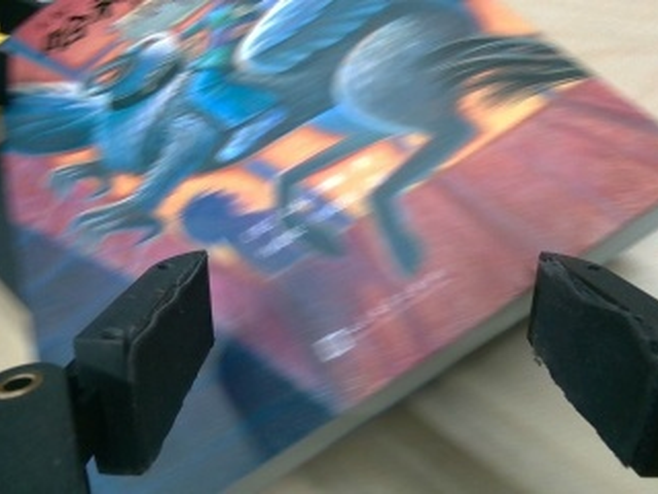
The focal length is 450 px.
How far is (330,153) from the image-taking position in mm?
120

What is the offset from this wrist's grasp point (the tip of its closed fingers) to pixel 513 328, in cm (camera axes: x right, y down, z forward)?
(4.7, 1.9, 2.5)

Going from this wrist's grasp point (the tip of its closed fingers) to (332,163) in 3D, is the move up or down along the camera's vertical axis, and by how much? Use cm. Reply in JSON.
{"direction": "up", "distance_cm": 2.8}

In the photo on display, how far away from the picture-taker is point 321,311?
3.85 inches

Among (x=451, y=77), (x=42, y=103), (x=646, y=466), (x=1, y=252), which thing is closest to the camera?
(x=646, y=466)

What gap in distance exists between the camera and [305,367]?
0.094 meters

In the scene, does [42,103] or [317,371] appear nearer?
[317,371]

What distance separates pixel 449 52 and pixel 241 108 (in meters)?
0.064

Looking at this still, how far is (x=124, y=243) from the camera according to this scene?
0.123 m

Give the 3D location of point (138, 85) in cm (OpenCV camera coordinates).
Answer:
(-7.1, -6.1, 16.7)

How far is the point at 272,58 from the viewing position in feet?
0.485

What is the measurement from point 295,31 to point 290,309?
101mm

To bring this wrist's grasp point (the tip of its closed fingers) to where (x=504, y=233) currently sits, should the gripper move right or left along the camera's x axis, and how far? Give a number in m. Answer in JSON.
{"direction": "right", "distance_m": 0.029}

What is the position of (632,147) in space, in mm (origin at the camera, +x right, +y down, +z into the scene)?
(85, -28, 124)

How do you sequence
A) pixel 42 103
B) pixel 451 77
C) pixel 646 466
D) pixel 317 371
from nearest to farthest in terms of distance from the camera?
1. pixel 646 466
2. pixel 317 371
3. pixel 451 77
4. pixel 42 103

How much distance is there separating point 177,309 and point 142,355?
0.012 m

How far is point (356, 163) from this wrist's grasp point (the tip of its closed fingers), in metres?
0.028

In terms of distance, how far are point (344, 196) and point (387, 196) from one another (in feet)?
0.035

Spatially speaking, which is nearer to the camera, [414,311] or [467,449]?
[414,311]

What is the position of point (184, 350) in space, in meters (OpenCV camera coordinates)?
(-0.025, 0.018, 0.077)

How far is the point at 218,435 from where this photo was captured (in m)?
0.092

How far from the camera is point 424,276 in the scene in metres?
0.097

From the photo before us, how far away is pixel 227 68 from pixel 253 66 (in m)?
0.011

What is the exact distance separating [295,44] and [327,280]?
8.9 cm

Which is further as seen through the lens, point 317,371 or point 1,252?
point 1,252

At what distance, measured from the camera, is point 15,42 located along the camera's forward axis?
20.2 centimetres

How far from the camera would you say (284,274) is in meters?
0.103
